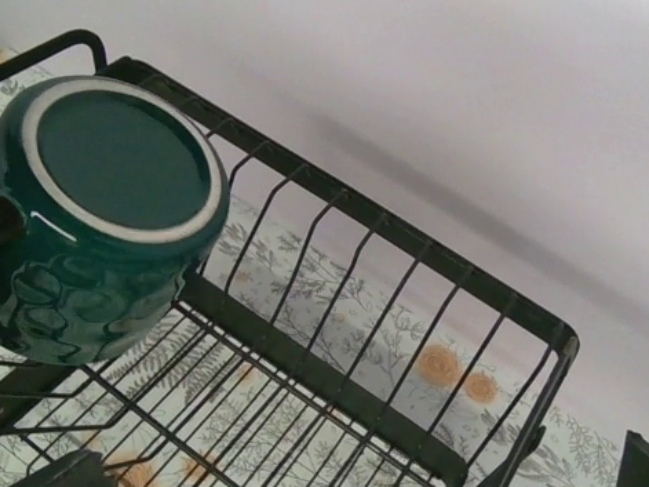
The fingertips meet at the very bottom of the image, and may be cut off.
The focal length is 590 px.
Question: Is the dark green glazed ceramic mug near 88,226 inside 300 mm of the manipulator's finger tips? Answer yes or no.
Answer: Yes

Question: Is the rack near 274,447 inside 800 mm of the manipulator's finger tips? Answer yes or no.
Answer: Yes

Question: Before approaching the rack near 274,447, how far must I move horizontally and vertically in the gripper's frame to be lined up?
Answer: 81 mm left / 244 mm down

